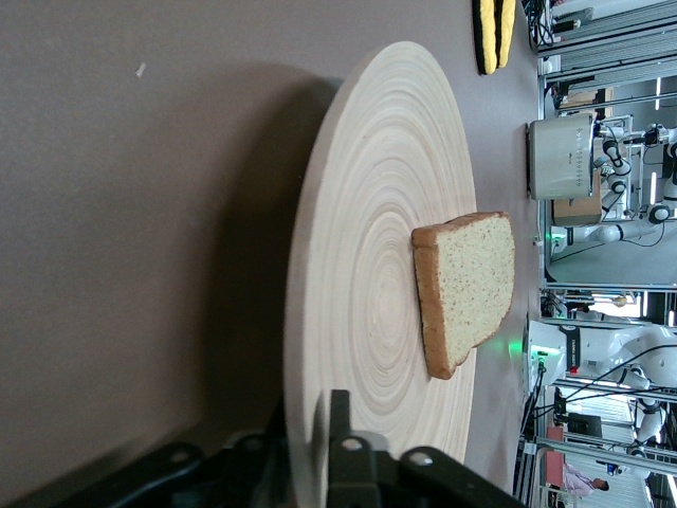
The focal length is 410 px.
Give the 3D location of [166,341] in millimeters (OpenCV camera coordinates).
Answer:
(-56, 26, 130)

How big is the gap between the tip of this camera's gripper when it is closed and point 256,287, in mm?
56

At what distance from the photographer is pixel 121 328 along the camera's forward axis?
0.116 meters

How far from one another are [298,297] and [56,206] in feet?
0.218

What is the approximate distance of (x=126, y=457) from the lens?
4.65 inches

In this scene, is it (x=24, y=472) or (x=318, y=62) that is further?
(x=318, y=62)

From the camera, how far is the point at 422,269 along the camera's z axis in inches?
11.63

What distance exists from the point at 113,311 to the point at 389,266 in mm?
169

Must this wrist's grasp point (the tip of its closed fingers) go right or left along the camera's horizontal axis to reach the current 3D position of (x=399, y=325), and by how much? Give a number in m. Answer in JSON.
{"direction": "right", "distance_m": 0.048}

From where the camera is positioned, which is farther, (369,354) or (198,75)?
(369,354)

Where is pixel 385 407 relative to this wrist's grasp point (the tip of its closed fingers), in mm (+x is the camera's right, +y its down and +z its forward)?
(36, 26, 77)

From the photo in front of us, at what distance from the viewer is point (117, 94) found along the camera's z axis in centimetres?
11.6

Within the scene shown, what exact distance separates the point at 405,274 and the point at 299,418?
0.570 ft

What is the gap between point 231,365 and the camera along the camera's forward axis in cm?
15.6

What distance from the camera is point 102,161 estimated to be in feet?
0.366

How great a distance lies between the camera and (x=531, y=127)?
1.245 meters

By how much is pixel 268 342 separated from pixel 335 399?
4.3 centimetres

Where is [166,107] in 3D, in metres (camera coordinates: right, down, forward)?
(-0.056, -0.048, 0.130)

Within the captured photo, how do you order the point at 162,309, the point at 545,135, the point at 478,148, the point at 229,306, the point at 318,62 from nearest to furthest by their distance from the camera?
the point at 162,309
the point at 229,306
the point at 318,62
the point at 478,148
the point at 545,135

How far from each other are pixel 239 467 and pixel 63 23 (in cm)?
12.2

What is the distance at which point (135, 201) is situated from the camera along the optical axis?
120mm

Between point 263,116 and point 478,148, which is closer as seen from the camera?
point 263,116

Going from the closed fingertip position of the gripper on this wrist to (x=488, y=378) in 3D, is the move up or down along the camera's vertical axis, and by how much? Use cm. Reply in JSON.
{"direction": "down", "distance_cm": 13.1}

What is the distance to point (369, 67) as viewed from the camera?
0.558ft

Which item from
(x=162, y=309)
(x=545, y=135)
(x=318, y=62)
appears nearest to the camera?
(x=162, y=309)

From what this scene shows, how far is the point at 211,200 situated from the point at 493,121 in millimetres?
674

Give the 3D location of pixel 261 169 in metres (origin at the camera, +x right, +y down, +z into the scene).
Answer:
(-0.034, -0.037, 0.172)
